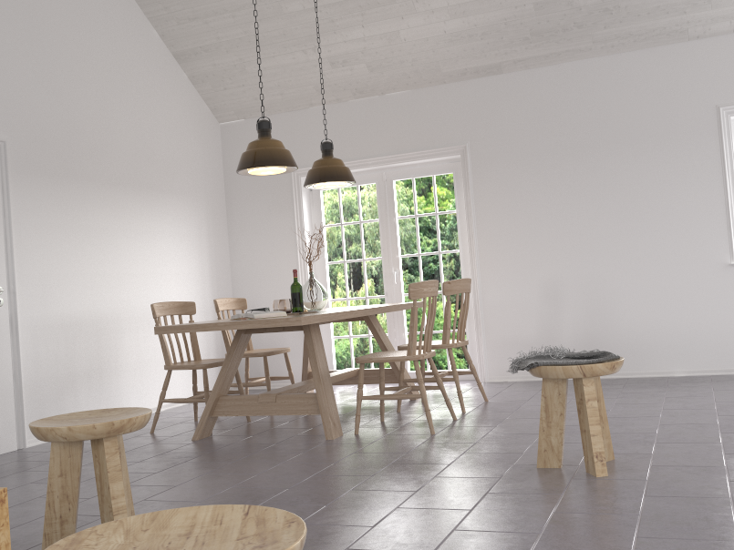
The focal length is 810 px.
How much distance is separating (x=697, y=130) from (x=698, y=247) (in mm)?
918

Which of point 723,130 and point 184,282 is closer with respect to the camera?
point 723,130

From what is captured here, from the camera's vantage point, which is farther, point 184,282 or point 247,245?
point 247,245

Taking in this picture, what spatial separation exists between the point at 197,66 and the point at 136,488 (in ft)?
15.1

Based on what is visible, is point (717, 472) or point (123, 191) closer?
point (717, 472)

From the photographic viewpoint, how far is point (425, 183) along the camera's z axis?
24.4 ft

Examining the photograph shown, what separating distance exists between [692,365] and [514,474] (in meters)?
3.40

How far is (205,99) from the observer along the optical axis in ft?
25.4

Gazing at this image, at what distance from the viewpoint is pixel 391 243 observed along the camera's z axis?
24.7ft

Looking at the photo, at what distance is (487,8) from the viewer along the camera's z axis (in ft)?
21.0

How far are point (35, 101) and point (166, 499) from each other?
3.38 metres

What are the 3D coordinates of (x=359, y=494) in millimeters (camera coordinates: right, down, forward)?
(-31, 935, 3443)

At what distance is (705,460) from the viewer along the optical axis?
11.8 feet

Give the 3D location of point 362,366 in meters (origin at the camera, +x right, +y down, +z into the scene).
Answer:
(-0.03, 0.56, 4.96)

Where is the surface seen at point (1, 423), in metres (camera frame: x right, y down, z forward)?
(-2.36, 0.96, 5.22)

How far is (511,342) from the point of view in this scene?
6.93 meters

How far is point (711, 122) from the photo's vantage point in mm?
6327

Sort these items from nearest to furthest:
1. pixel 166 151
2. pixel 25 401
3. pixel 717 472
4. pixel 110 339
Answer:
pixel 717 472 → pixel 25 401 → pixel 110 339 → pixel 166 151

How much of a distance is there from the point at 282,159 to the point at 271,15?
2.16 metres

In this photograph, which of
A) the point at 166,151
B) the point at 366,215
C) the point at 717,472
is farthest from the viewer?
the point at 366,215

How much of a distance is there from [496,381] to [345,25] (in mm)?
3287

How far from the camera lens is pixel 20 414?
17.6 ft

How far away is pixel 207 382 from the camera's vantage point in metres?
5.45
